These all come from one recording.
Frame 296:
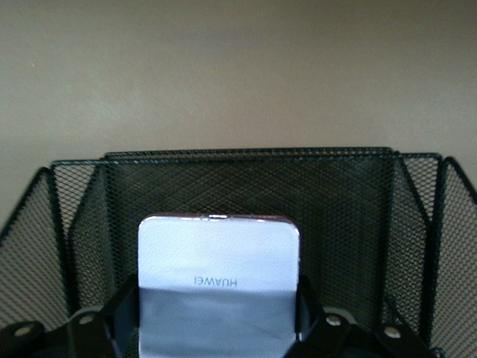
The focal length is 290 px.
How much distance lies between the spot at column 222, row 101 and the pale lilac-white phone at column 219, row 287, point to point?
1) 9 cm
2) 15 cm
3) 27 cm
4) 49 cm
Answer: 2)
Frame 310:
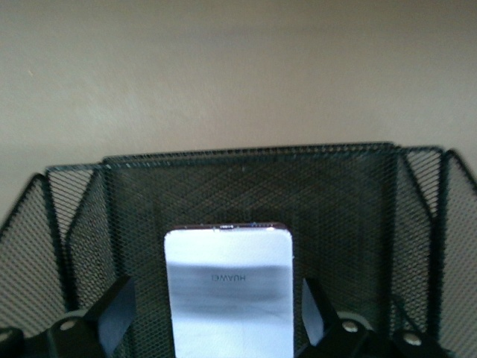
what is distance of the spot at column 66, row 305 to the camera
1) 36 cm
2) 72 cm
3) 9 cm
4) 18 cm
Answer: 4)
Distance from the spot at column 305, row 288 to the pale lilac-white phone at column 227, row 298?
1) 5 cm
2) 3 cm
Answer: 1)
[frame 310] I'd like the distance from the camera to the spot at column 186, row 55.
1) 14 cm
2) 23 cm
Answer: 2)
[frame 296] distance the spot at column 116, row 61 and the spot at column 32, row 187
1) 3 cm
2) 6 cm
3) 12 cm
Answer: 3)
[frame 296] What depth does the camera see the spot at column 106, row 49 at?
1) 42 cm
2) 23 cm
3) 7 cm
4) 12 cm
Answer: 2)
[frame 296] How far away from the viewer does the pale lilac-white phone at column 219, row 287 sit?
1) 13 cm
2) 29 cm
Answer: 1)
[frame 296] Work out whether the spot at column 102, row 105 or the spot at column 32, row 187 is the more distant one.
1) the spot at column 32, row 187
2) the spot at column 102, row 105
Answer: 2)
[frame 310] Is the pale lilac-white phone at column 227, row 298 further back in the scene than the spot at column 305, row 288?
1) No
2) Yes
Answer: 2)
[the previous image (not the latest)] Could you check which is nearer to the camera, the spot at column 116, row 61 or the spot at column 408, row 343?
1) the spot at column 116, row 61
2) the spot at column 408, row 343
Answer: 2)
